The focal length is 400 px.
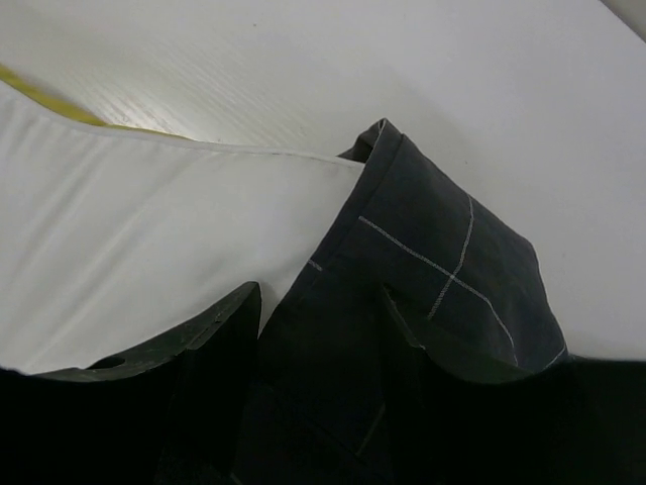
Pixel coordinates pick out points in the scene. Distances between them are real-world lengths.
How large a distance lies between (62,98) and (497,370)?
0.304 meters

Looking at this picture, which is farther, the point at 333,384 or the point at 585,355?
the point at 585,355

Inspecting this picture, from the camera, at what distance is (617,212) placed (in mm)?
297

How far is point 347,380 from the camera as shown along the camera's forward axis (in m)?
0.138

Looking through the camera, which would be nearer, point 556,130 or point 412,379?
point 412,379

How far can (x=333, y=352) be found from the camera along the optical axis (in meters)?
0.140

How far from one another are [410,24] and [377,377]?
24.7 cm

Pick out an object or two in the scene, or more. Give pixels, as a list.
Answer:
- pillow (151, 222)

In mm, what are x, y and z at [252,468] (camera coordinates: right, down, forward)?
(-26, 75, 128)

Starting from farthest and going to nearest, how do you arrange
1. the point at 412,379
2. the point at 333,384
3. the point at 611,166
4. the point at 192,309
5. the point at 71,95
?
the point at 611,166
the point at 71,95
the point at 192,309
the point at 333,384
the point at 412,379

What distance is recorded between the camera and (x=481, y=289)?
15.4 centimetres

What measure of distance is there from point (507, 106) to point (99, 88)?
28.3cm

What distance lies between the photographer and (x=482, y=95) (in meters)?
0.284

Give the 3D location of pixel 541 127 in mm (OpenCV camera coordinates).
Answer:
(154, -82, 289)

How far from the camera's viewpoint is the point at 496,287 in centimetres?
16.1

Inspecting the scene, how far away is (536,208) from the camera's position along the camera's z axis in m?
0.290

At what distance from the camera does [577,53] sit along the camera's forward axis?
0.290 m
